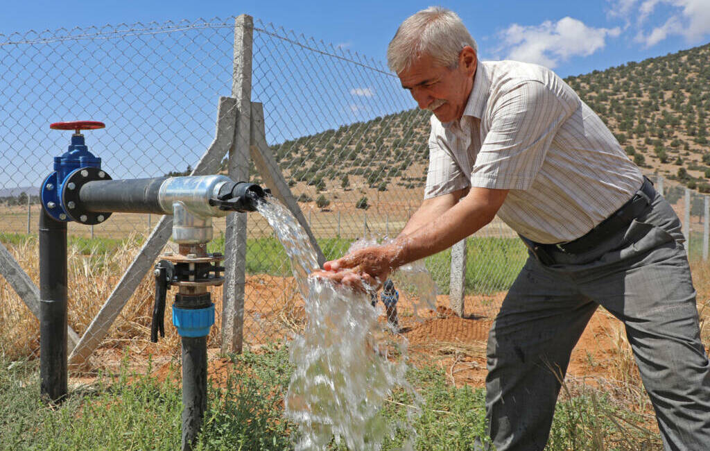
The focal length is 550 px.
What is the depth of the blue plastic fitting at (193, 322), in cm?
198.4
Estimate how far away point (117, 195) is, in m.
2.145
